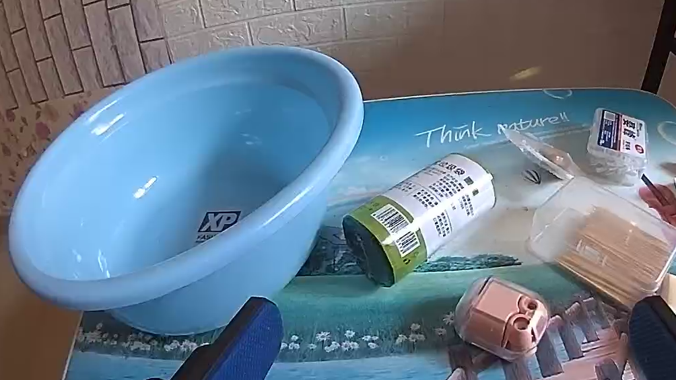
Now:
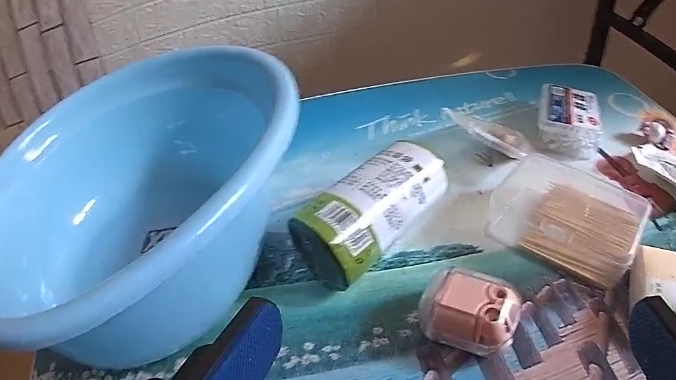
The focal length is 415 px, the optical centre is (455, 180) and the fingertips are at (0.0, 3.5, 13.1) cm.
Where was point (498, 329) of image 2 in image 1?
[525, 337]
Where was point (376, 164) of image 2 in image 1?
[430, 173]
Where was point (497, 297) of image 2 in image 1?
[527, 308]
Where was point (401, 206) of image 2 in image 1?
[450, 215]
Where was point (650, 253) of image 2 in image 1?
[675, 282]
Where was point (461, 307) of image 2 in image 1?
[494, 313]
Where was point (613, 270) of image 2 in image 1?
[639, 294]
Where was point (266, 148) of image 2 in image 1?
[331, 153]
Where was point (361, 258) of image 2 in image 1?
[408, 259]
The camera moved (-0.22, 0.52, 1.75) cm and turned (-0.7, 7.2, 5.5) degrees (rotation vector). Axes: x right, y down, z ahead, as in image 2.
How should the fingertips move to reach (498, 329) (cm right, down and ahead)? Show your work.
In image 1: (525, 337)
Lens distortion: too large to triangulate
Depth by eye ≈ 18.0 cm
Right of the camera ≈ 2.0 cm
Down from the camera ≈ 6.8 cm
Offset = (right, down, depth) - fingertips = (2.0, 6.8, 18.0) - (0.0, 3.5, 13.1) = (2.0, 3.3, 4.9) cm
Would closing now pinch that exact spot? no
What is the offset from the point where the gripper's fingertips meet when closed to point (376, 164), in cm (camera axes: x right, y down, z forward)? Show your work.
In image 1: (430, 173)
Lens distortion: small
Without the rotation = (430, 173) rotated by (0.7, -7.2, -5.5) degrees = (376, 173)
Parallax in y = 173 - 164 = 9 px, too small to triangulate
Depth by eye ≈ 23.5 cm
Right of the camera = (x - centre x) × depth / focal length = (376 - 455) × 23.5 / 415 = -4.5 cm
Down from the camera = (y - centre y) × depth / focal length = (164 - 180) × 23.5 / 415 = -0.9 cm
Offset = (right, down, depth) - fingertips = (-4.5, -0.9, 23.5) - (0.0, 3.5, 13.1) = (-4.5, -4.4, 10.4) cm
Would closing now pinch that exact spot? no
